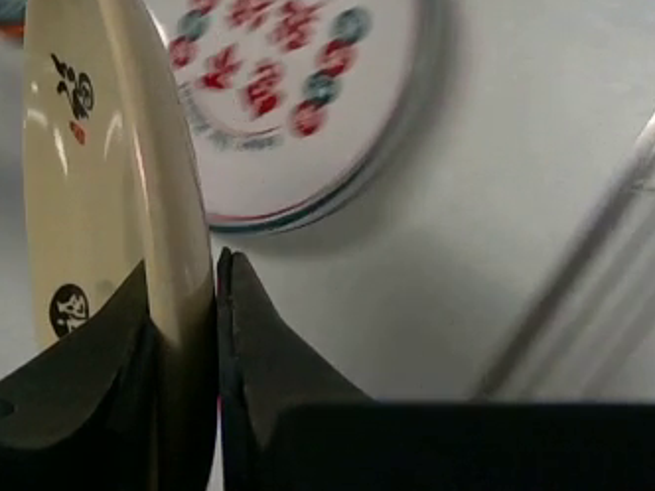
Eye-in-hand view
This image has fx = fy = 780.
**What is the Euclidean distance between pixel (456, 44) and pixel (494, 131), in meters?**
0.047 meters.

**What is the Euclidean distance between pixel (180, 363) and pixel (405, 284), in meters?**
0.282 meters.

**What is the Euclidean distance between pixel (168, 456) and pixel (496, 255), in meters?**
0.275 meters.

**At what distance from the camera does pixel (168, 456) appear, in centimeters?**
10.1 centimeters.

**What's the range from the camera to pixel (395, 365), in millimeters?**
379 millimeters.

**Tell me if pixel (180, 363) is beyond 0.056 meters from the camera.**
Yep.

